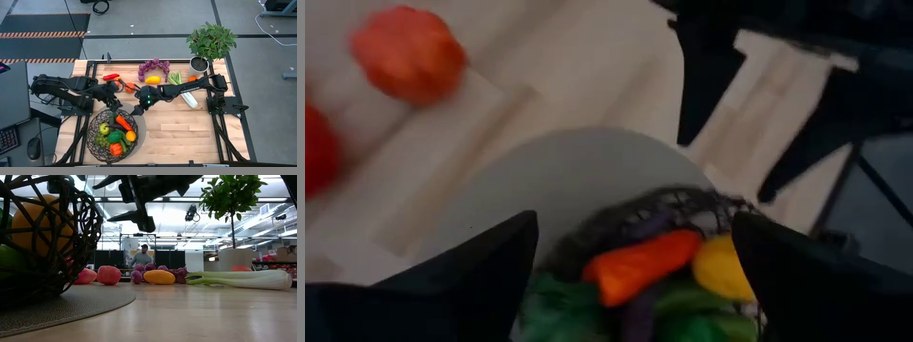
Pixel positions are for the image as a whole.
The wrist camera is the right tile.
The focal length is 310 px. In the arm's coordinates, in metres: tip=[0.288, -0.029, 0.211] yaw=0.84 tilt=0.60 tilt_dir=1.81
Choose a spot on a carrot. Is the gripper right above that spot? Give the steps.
Carrot: at (643, 265)
Spot straight below the gripper: (543, 219)
Offset right in the picture ≈ 0.070 m
Offset up in the picture ≈ -0.036 m
Picture right, in the arm's axes = (cos(yaw), sin(yaw)) = (cos(0.84), sin(0.84)) = (0.667, 0.745)
Picture up, in the arm's axes = (-sin(yaw), cos(yaw)) = (-0.745, 0.667)
Move = offset right * picture right + offset up * picture up = 0.070 * (0.667, 0.745) + (-0.036) * (-0.745, 0.667) = (0.074, 0.028) m
Target = tip + move = (0.288, -0.029) + (0.074, 0.028) = (0.362, -0.001) m
Distance to move = sqrt(0.074^2 + 0.028^2) = 0.079 m
Lined up (within 0.02 m)? 0.079 >= 0.02, so no
